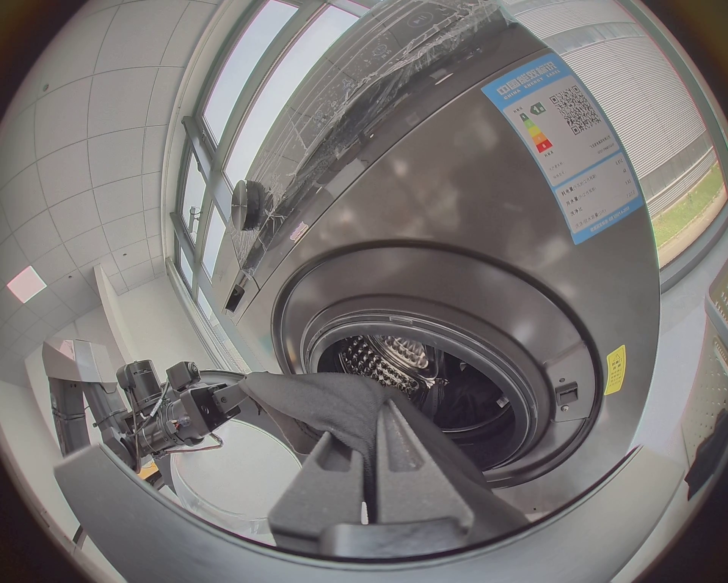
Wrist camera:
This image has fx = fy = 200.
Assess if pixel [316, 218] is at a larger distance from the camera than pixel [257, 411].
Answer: nope
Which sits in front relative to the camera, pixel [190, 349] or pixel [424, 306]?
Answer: pixel [424, 306]
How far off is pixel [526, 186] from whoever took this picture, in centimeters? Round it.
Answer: approximately 9 cm
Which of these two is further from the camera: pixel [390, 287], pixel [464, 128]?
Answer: pixel [390, 287]
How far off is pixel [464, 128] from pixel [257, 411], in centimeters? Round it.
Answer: approximately 46 cm
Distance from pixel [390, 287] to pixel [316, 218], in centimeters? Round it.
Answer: approximately 9 cm
